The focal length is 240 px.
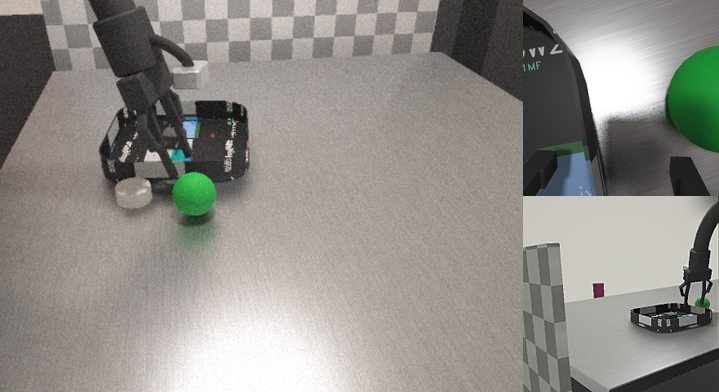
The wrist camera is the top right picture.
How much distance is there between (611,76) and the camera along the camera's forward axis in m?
0.158

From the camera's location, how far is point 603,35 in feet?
0.523

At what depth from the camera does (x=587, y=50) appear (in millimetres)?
159

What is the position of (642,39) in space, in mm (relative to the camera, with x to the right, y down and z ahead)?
(14, -39, 159)

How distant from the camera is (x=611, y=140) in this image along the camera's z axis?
0.155 m

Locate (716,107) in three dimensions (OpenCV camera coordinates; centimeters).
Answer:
(4.1, 0.4, 10.3)

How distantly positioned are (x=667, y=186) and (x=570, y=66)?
0.097m

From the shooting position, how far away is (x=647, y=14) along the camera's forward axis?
0.525 feet

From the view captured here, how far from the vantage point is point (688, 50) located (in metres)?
0.158

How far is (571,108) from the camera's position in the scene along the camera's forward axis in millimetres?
154

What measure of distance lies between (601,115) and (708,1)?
4.12 inches

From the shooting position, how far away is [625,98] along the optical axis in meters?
0.157

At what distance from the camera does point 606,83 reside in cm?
15.7

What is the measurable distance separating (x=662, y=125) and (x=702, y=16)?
7.8 centimetres

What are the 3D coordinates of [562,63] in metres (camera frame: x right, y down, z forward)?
(-0.037, -0.022, 0.155)
